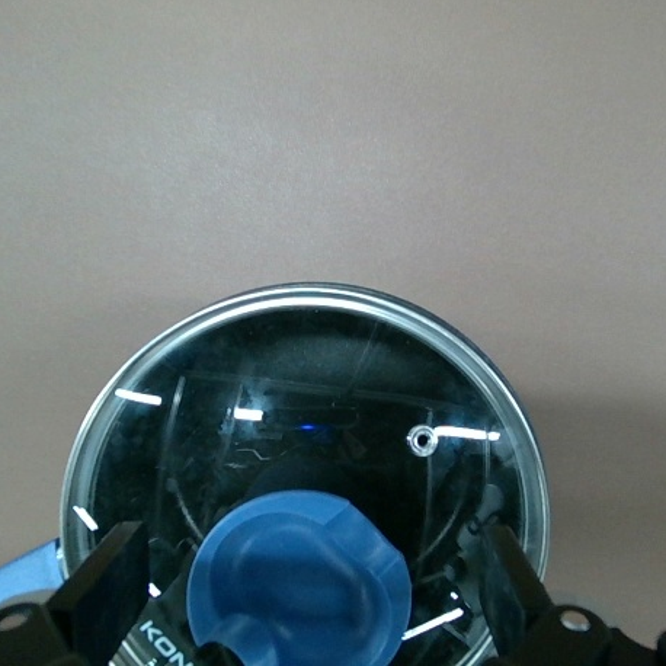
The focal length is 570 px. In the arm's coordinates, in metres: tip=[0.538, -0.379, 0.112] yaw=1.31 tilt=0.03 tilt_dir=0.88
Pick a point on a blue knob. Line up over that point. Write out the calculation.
Blue knob: pixel (297, 582)
Where the gripper would land: (316, 536)
Offset right in the image ≈ -0.005 m
Offset up in the image ≈ -0.010 m
Image right, in the arm's axes = (cos(yaw), sin(yaw)) = (cos(1.31), sin(1.31)) = (0.258, 0.966)
Image up, in the arm's axes = (-sin(yaw), cos(yaw)) = (-0.966, 0.258)
Move = offset right * image right + offset up * image up = -0.005 * (0.258, 0.966) + (-0.010) * (-0.966, 0.258) = (0.008, -0.007) m
Target = tip + move = (0.538, -0.379) + (0.008, -0.007) = (0.546, -0.386) m
Distance to move = sqrt(0.008^2 + (-0.007)^2) = 0.011 m
Lined up to begin with (within 0.02 m)? 0.011 < 0.02, so yes
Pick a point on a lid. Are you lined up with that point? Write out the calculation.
Lid: pixel (326, 388)
Where the gripper would land: (316, 536)
Offset right in the image ≈ 0.003 m
Offset up in the image ≈ 0.034 m
Image right, in the arm's axes = (cos(yaw), sin(yaw)) = (cos(1.31), sin(1.31)) = (0.258, 0.966)
Image up, in the arm's axes = (-sin(yaw), cos(yaw)) = (-0.966, 0.258)
Move = offset right * image right + offset up * image up = 0.003 * (0.258, 0.966) + 0.034 * (-0.966, 0.258) = (-0.032, 0.012) m
Target = tip + move = (0.538, -0.379) + (-0.032, 0.012) = (0.506, -0.367) m
Distance to move = sqrt((-0.032)^2 + 0.012^2) = 0.034 m
Lined up (within 0.02 m)? 0.034 >= 0.02, so no
